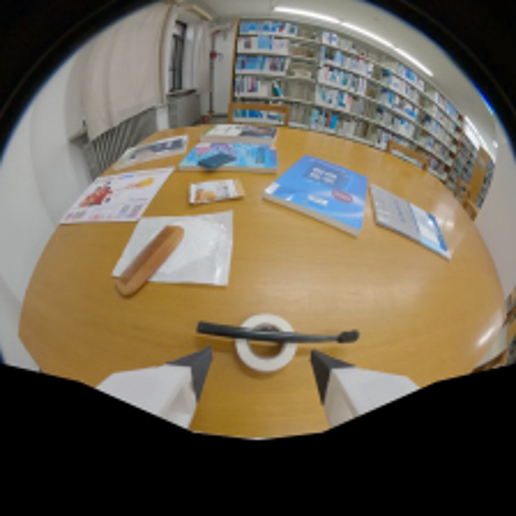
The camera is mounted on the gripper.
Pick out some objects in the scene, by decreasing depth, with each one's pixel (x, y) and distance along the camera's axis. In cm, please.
- wooden chair: [284, 111], 95.1 cm
- blue book: [247, 157], 49.3 cm
- dark blue object: [213, 162], 45.7 cm
- blue book: [328, 192], 41.3 cm
- gray book: [395, 213], 39.9 cm
- white paper sheet: [203, 254], 28.6 cm
- brown wooden comb: [155, 254], 27.7 cm
- black toothbrush: [208, 328], 19.7 cm
- white tape roll: [263, 365], 18.8 cm

